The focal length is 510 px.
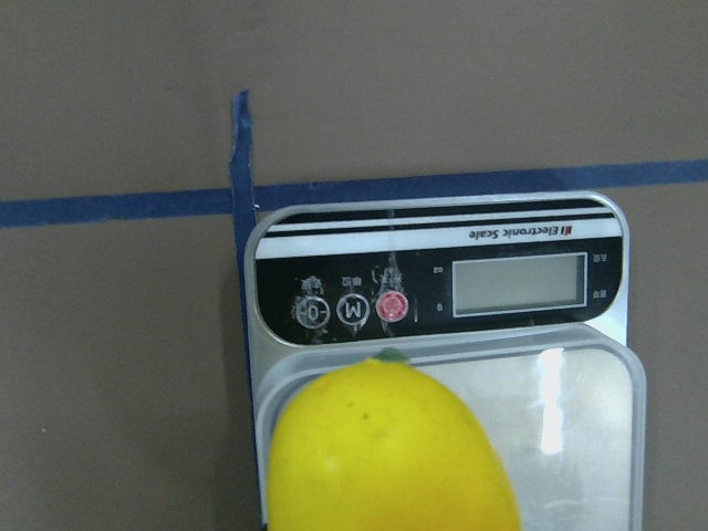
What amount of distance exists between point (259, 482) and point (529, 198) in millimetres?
142

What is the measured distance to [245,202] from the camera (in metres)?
0.185

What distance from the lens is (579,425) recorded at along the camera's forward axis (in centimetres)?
18.6

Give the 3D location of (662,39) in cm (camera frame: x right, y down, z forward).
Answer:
(12.3, -9.1, 20.4)

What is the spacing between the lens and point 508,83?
0.196 metres

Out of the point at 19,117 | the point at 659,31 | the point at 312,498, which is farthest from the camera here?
the point at 659,31

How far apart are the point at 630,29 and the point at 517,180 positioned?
76mm

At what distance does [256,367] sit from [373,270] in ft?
0.173

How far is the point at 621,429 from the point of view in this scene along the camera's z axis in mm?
191

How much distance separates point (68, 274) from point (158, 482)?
0.273ft

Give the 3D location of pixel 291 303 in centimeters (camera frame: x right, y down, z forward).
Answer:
(-2.1, 1.2, 17.2)

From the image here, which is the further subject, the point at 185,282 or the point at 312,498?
the point at 185,282

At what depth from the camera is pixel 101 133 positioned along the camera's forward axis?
181 millimetres

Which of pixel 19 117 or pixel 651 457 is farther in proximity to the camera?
pixel 651 457

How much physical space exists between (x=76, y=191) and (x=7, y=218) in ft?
0.085

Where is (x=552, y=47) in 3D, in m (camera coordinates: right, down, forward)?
(0.076, -0.085, 0.198)

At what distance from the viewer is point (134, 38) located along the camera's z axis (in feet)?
0.592

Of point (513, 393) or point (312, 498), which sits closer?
point (312, 498)

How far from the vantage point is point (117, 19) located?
0.179 m

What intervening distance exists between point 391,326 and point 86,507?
5.23 inches

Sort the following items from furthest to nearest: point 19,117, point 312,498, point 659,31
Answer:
point 659,31
point 19,117
point 312,498

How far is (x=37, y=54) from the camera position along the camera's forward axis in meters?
0.177

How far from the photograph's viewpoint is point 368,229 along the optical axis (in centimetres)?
17.4
